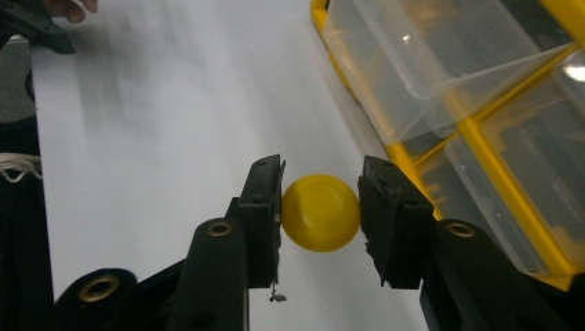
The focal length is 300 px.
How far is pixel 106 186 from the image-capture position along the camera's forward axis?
11.45 inches

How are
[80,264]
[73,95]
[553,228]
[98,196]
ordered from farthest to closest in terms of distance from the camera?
[73,95]
[98,196]
[80,264]
[553,228]

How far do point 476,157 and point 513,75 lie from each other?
8.0cm

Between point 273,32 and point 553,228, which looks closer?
point 553,228

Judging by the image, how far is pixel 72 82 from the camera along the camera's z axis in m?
0.33

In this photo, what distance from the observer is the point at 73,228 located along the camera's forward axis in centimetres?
27.3

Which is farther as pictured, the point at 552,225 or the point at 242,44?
the point at 242,44

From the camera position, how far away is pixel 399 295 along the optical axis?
0.29m

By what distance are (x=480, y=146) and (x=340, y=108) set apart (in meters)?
0.17

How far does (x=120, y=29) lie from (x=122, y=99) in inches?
4.04

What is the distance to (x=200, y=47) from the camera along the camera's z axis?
37.2cm

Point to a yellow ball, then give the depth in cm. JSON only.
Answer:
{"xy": [320, 211], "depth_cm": 8.6}

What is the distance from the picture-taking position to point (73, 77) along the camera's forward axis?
0.33 m

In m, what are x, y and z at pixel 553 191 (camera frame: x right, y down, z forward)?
(0.172, 0.016, 0.194)

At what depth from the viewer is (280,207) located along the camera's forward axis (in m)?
0.09

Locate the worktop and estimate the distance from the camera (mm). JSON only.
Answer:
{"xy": [173, 124], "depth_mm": 326}

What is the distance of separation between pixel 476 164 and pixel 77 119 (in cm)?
38.2

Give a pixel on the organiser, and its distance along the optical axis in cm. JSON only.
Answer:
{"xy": [483, 138], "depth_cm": 23.0}

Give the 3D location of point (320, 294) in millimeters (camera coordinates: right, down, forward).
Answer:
(28, 121, 282)

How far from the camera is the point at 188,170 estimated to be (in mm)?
309
